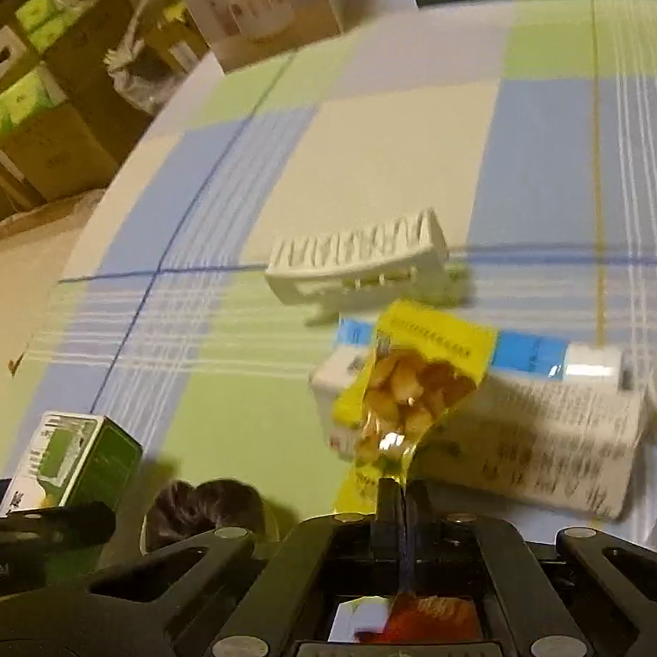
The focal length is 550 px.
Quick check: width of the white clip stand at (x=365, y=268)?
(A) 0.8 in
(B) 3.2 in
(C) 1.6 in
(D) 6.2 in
(C)
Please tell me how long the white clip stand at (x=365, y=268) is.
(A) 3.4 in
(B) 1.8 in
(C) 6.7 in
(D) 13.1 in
(A)
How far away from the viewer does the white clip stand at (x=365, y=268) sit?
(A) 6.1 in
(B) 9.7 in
(B)
